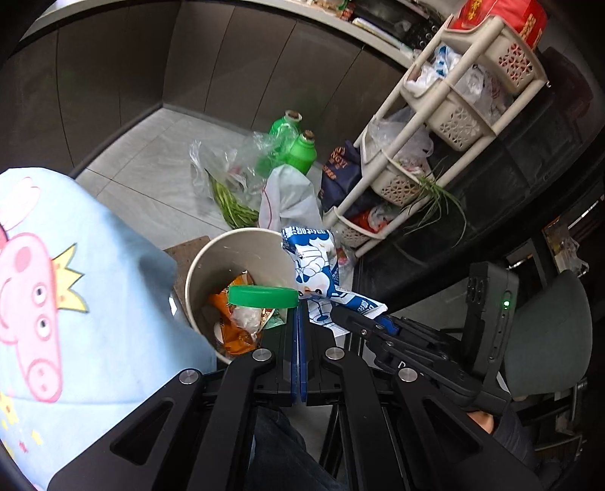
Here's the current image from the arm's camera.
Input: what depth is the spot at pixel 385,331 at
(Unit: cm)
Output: about 16.9 cm
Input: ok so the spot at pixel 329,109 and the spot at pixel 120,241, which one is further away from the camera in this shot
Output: the spot at pixel 329,109
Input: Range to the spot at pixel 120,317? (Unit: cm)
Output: about 12.6 cm
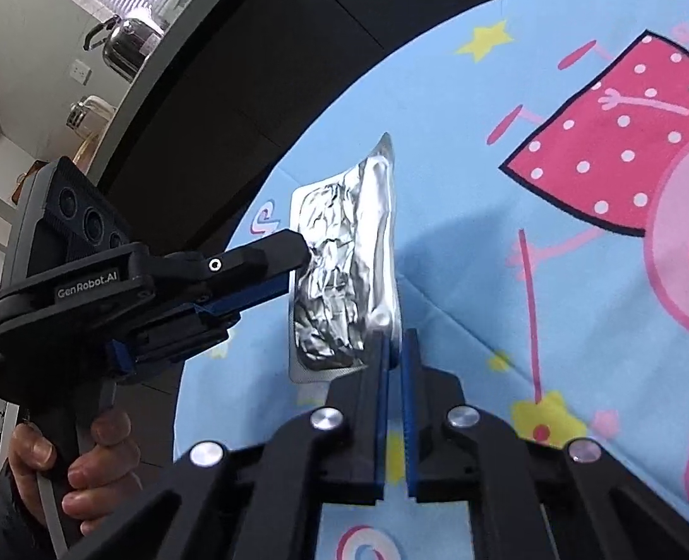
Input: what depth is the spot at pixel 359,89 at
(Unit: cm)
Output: about 34.4 cm
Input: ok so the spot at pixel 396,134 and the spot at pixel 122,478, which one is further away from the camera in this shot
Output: the spot at pixel 396,134
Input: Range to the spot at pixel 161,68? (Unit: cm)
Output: about 67.2 cm
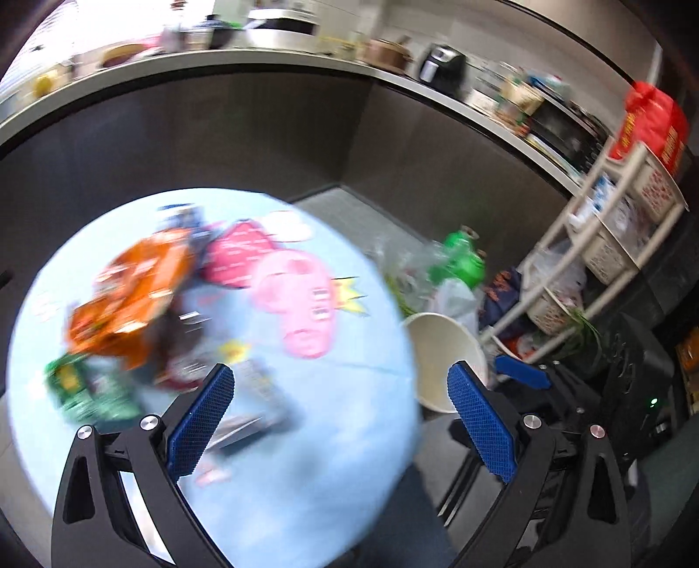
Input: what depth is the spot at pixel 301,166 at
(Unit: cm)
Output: about 120.6 cm
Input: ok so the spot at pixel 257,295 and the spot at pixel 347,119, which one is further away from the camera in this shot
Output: the spot at pixel 347,119
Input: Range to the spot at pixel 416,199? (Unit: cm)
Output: about 134.3 cm
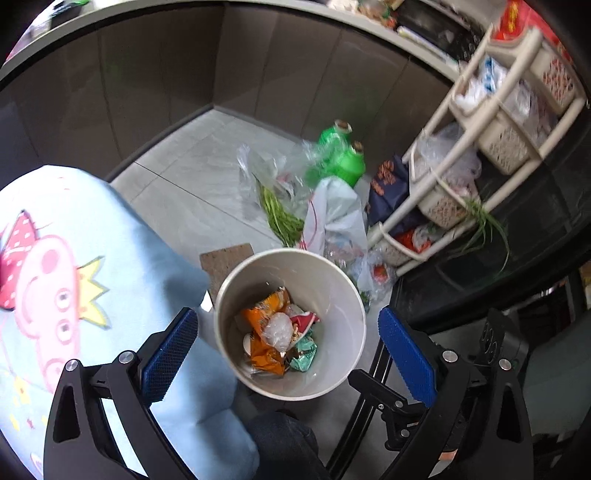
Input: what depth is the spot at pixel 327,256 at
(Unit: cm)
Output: about 85.3 cm
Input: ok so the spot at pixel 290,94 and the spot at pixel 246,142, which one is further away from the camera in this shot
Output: the spot at pixel 246,142
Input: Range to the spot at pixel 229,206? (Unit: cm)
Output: about 89.0 cm
